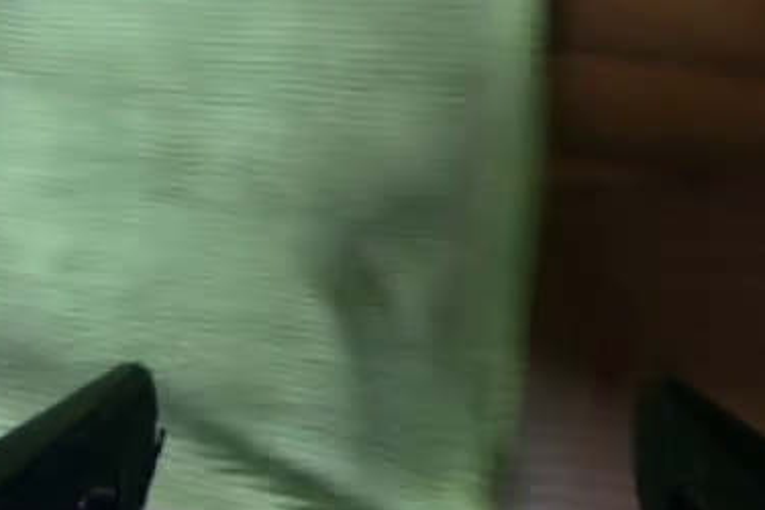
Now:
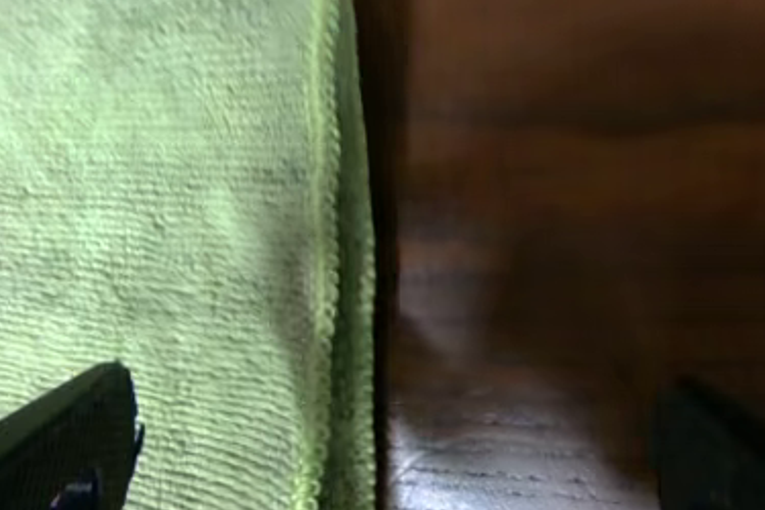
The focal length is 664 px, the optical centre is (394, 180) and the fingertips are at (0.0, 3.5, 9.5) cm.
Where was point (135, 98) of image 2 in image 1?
[298, 1]
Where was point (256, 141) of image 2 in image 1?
[440, 48]
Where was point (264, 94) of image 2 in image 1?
[453, 5]
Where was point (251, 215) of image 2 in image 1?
[424, 119]
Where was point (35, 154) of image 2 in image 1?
[161, 48]
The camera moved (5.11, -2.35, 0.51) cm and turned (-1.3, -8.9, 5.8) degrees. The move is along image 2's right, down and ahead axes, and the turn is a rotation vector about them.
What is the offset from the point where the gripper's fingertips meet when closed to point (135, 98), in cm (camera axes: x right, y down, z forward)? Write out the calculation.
Match in image 1: (298, 1)
Lens distortion: small
With the camera's turn undone = (298, 1) rotated by (1.3, 8.9, -5.8) degrees = (383, -8)
Shift in x = 383 - 135 = 248 px
Pixels from centre = 383 - 394 = -11 px
Depth = (focal length · move right - pixels from centre · move ahead) / shift = (664 · 5.11 - (-11) · 0.51) / 248 = (3393.04 - (-5.61)) / 248 = 3398.65 / 248 = 13.7 cm
Right of the camera = (x - centre x) · depth / focal length = (135 - 394) · 13.7 / 664 = -5.3 cm
Down from the camera = (y - centre y) · depth / focal length = (98 - 180) · 13.7 / 664 = -1.7 cm
Offset = (right, down, depth) - fingertips = (-5.3, -1.7, 13.7) - (0.0, 3.5, 9.5) = (-5.3, -5.2, 4.2) cm
Is that point where the fingertips would close? no
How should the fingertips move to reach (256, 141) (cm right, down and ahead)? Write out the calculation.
Match in image 1: (440, 48)
Lens distortion: small
With the camera's turn undone = (440, 48) rotated by (1.3, 8.9, -5.8) degrees = (531, 20)
Shift in x = 531 - 256 = 275 px
Pixels from centre = 531 - 394 = 137 px
Depth = (focal length · move right - pixels from centre · move ahead) / shift = (664 · 5.11 - 137 · 0.51) / 275 = (3393.04 - 69.87) / 275 = 3323.17 / 275 = 12.1 cm
Right of the camera = (x - centre x) · depth / focal length = (256 - 394) · 12.1 / 664 = -2.5 cm
Down from the camera = (y - centre y) · depth / focal length = (141 - 180) · 12.1 / 664 = -0.7 cm
Offset = (right, down, depth) - fingertips = (-2.5, -0.7, 12.1) - (0.0, 3.5, 9.5) = (-2.5, -4.2, 2.6) cm
Is that point where the fingertips would close? no
